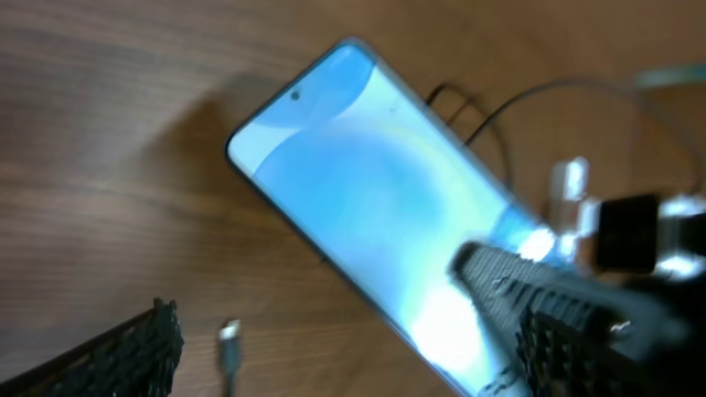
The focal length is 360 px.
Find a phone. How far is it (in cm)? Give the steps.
Position in the image: (351, 158)
Edge pixels: (345, 276), (470, 153)
Size in the image = √((470 - 345)² + (276 - 153)²) = 175 px
Actual size ≈ 7.6 cm
Distance = focal length · actual size / size in the image = 360 · 7.6 / 175 = 15.6 cm
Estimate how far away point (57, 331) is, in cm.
17.1
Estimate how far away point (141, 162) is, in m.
0.189
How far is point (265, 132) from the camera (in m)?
0.138
